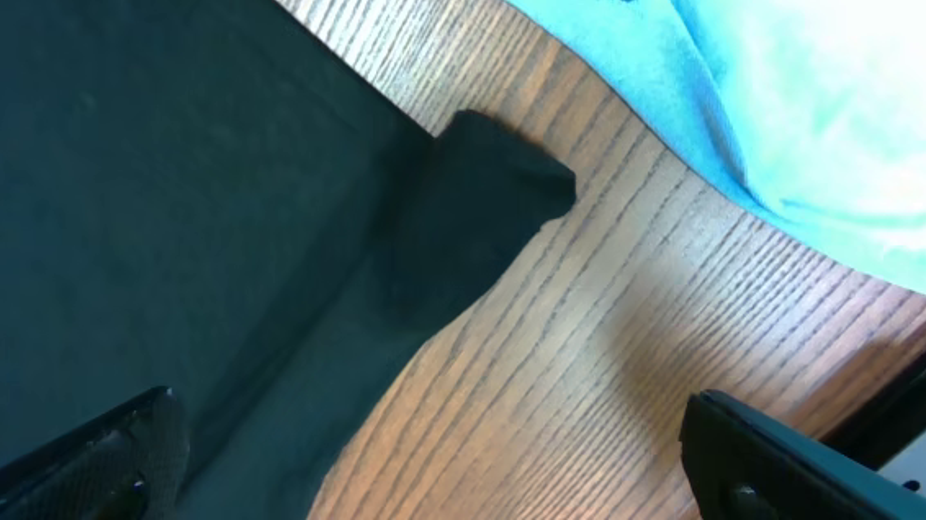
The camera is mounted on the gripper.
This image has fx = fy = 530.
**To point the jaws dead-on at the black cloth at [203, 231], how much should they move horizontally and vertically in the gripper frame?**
You'd move 4.0 inches left and 1.2 inches down.

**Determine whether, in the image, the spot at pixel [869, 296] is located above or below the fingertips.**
The spot at pixel [869, 296] appears above the fingertips in the image.

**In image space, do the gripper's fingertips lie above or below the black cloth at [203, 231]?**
The gripper's fingertips appear below the black cloth at [203, 231] in the image.

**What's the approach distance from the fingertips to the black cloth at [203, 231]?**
Something like 5.5 inches.

